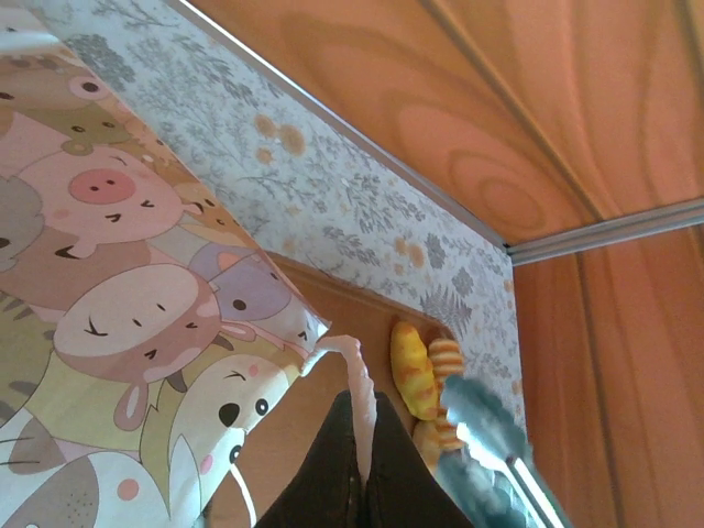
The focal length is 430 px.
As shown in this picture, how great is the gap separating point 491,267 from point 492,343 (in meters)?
0.155

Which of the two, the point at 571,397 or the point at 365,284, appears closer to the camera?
the point at 365,284

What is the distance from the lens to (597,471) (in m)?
0.740

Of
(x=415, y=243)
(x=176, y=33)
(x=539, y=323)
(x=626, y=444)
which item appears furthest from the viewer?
(x=539, y=323)

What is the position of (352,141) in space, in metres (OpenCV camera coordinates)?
(0.000, -0.173, 0.612)

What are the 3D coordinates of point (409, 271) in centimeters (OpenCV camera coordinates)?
(8.4, 1.2, 63.6)

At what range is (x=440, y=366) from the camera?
0.581m

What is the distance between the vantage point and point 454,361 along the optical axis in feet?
1.938

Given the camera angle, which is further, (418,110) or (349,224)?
(418,110)

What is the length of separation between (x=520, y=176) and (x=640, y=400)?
440 millimetres

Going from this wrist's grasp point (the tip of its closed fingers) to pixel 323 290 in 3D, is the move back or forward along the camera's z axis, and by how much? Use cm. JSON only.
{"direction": "forward", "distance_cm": 39.6}

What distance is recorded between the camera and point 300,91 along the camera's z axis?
56.1cm

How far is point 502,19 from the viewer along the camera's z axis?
482 mm

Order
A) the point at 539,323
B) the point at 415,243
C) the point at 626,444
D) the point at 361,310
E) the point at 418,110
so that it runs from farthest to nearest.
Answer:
the point at 539,323
the point at 626,444
the point at 415,243
the point at 418,110
the point at 361,310

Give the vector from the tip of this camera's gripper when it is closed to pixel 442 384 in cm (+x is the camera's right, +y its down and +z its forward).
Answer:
(11.8, 12.8, 47.3)

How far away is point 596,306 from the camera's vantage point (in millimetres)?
835

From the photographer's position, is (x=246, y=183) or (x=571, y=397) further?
(x=571, y=397)

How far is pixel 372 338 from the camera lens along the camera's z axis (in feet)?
1.757

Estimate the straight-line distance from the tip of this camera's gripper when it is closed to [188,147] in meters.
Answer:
0.382

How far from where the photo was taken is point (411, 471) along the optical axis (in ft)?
0.197

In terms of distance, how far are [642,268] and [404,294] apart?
1.676 ft

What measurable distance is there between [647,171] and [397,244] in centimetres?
44.5

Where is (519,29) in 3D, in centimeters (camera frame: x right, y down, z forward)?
(19.3, -27.1, 49.2)

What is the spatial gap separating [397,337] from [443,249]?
234mm

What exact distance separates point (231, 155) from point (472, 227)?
0.538 meters

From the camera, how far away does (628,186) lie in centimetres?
74.6

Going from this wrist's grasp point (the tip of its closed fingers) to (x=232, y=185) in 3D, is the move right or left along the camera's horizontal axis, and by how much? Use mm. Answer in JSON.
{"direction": "left", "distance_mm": 124}
